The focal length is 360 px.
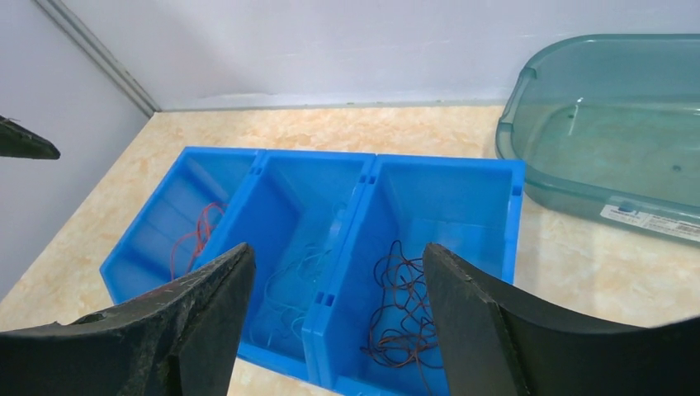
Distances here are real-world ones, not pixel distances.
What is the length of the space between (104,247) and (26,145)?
48.2 centimetres

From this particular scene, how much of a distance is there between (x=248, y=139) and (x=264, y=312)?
1.163 ft

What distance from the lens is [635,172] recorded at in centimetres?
41.2

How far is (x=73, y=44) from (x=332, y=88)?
1.835ft

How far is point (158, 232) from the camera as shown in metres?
0.486

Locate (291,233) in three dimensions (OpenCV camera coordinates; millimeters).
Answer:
(-83, 47, 507)

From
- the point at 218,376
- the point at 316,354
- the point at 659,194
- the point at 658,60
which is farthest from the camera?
the point at 658,60

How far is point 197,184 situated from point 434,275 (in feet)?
1.590

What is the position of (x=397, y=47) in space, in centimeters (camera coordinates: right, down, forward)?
(7.3, -23.7, 55.0)

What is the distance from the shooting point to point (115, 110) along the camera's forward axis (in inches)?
32.31

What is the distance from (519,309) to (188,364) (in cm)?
7.8

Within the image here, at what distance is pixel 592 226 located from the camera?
39.2 cm

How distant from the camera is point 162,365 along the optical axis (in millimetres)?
74

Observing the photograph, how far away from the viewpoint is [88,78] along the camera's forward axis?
0.765m

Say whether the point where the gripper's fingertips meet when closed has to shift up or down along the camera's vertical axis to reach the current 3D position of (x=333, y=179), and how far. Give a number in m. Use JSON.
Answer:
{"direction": "up", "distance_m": 0.047}

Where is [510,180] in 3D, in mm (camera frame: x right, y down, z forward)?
(153, -19, 339)

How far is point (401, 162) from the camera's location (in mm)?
382

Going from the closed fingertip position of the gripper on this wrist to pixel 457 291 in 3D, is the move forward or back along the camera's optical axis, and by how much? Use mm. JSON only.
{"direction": "back", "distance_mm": 43}

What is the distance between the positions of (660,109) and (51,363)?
0.609 m

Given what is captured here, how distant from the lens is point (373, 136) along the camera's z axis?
0.581 metres

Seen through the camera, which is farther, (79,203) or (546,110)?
(79,203)

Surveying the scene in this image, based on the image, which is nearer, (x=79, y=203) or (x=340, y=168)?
(x=340, y=168)

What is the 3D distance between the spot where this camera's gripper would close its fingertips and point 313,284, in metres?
0.320

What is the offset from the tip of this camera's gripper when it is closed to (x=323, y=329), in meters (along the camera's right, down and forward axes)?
(-0.018, 0.088, 0.152)

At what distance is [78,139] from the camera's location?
757mm

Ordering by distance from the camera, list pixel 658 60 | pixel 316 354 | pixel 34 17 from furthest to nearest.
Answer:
pixel 34 17, pixel 658 60, pixel 316 354
